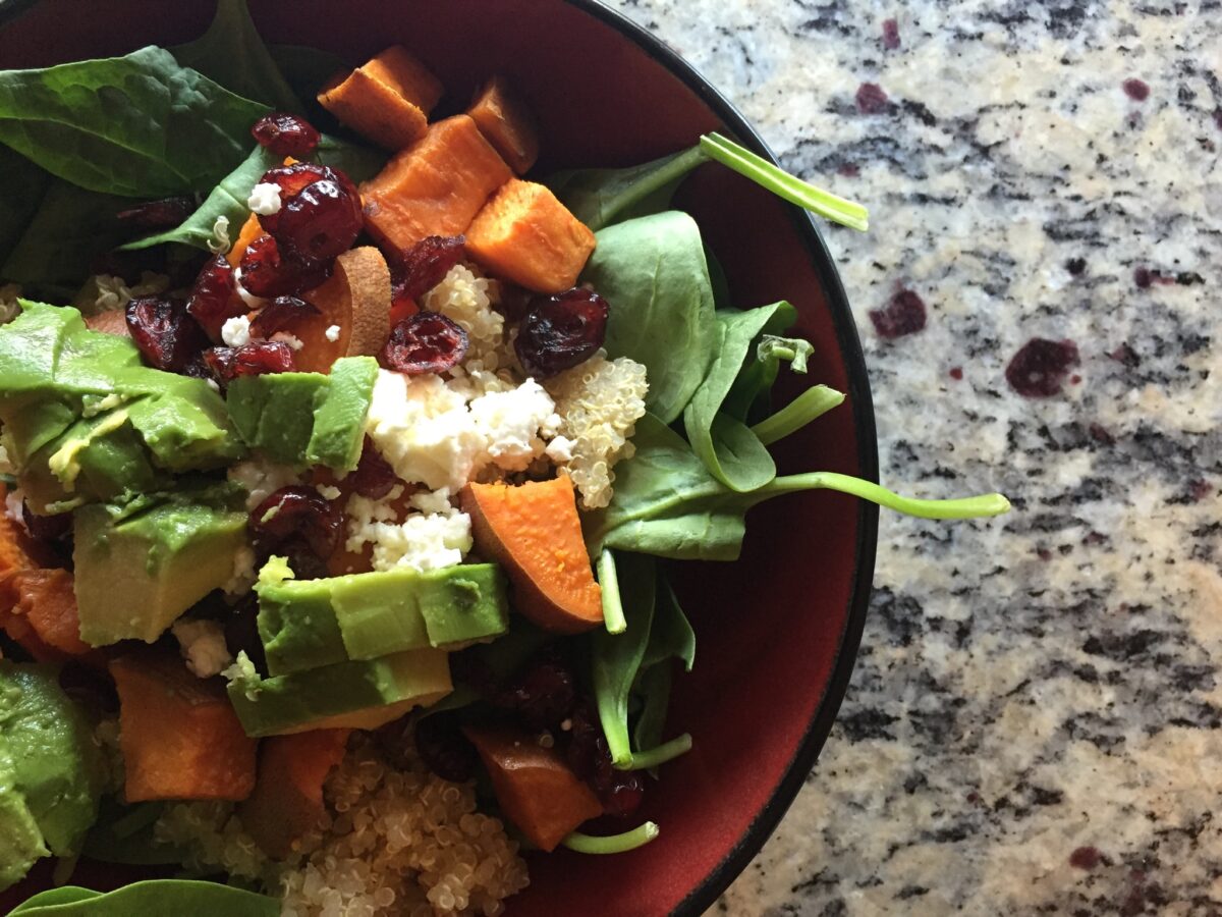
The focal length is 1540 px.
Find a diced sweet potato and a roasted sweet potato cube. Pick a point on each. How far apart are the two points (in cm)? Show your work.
Diced sweet potato: at (538, 549), depth ≈ 23.7 cm
Roasted sweet potato cube: at (433, 184), depth ≈ 25.1 cm
Difference in the image plane ≈ 6.1 cm
Depth difference = 25.1 - 23.7 = 1.4 cm
Total distance = √(difference in the image plane² + depth difference²) = √(6.1² + 1.4²) = 6.3 cm
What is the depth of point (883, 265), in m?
0.294
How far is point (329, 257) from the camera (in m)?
0.240
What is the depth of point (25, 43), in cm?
24.1
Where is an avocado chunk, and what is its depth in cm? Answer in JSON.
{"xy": [374, 613], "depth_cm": 22.4}
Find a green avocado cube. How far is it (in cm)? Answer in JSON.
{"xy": [341, 692], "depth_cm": 22.7}
